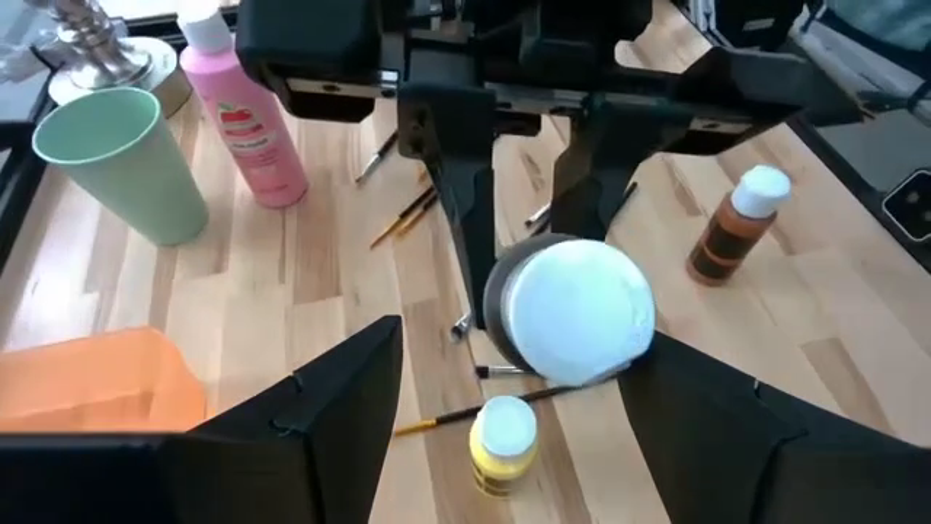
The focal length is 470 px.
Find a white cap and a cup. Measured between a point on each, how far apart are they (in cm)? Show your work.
White cap: at (764, 187), depth ≈ 28.9 cm
Cup: at (102, 137), depth ≈ 36.2 cm
Gap across the image ≈ 47.0 cm
Depth gap = 36.2 − 28.9 = 7.3 cm
Distance = √(gap across the image² + depth gap²) = √(47.0² + 7.3²) = 47.6 cm
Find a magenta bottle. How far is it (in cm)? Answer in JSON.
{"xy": [240, 106], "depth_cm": 33.7}
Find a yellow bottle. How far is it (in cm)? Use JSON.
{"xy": [502, 435], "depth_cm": 20.7}
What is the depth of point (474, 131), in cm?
14.8
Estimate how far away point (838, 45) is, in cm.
217.2
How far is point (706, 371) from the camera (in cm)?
7.8
